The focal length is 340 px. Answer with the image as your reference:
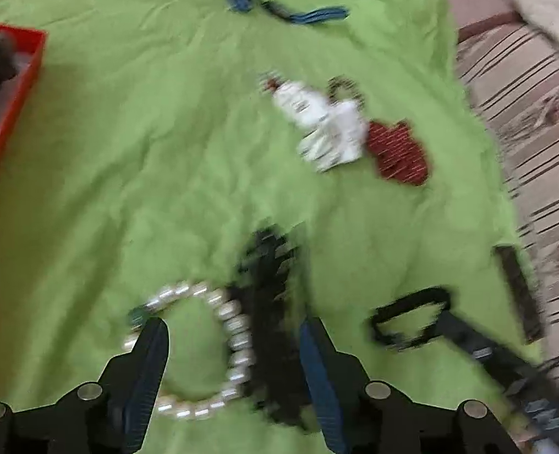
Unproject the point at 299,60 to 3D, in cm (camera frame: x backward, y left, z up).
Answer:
(-36.3, -2.8, 19.4)

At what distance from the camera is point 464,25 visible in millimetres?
604

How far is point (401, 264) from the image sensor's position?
0.29 meters

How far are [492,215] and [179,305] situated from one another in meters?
0.52

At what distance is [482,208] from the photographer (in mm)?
464

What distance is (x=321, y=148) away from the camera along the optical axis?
266mm

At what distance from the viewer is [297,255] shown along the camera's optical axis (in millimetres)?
232

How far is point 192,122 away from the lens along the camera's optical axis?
0.23 metres

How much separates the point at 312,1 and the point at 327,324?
487mm

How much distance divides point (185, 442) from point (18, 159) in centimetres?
17.8

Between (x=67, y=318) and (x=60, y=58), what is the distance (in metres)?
0.19

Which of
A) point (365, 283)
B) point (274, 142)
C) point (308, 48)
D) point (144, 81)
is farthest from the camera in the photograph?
point (308, 48)

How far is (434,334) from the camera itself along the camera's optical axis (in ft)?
0.63

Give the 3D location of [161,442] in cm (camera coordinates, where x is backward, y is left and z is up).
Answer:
(-12.9, 5.3, -10.2)

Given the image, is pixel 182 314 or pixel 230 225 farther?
pixel 230 225

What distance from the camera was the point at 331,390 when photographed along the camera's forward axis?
8.2 cm

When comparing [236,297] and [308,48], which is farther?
[308,48]

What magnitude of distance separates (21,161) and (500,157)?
0.72 m

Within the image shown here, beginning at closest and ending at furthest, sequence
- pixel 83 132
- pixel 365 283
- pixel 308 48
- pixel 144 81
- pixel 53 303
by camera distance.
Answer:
pixel 53 303 < pixel 83 132 < pixel 144 81 < pixel 365 283 < pixel 308 48

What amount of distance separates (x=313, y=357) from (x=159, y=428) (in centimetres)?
9.1

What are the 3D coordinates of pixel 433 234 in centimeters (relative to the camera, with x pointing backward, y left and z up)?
(-34.7, -17.1, -0.8)

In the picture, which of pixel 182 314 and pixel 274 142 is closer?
pixel 182 314

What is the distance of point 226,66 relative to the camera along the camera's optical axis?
28.0 centimetres
